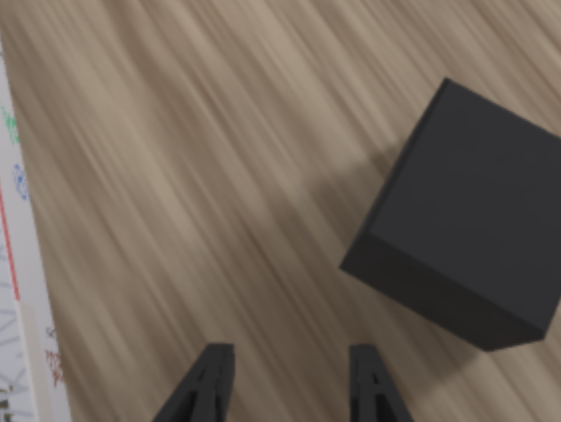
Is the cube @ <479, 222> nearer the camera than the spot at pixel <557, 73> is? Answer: Yes.
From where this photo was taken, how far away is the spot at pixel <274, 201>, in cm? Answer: 22.5
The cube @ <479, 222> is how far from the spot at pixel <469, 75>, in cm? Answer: 7.8
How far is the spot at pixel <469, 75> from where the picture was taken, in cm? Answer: 23.8
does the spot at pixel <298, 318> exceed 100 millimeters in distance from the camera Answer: Yes.
